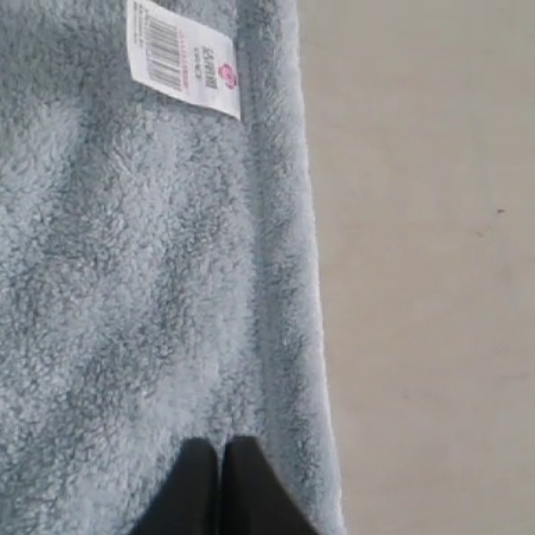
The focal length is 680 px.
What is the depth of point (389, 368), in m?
0.223
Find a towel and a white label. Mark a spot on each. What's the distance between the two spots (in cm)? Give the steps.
Towel: pixel (52, 277), depth ~ 21.1 cm
White label: pixel (178, 56), depth ~ 23.3 cm
Difference across the image ~ 8.4 cm
Depth difference = 23.3 - 21.1 = 2.2 cm
Total distance = sqrt(difference across the image**2 + depth difference**2) = sqrt(8.4**2 + 2.2**2) = 8.7 cm
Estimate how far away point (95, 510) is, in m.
0.199
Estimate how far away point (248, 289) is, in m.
0.221
